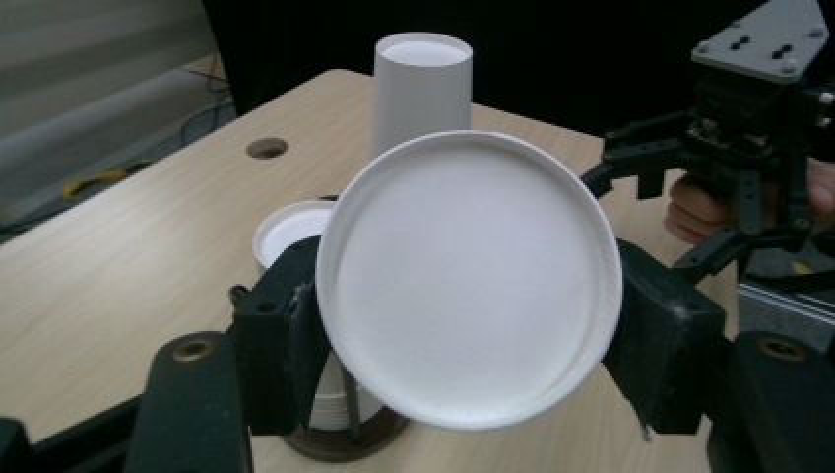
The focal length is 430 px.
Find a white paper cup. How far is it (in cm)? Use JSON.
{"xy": [422, 60], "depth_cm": 22.5}
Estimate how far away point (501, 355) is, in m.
0.077
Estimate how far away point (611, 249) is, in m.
0.077
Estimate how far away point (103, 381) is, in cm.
29.3
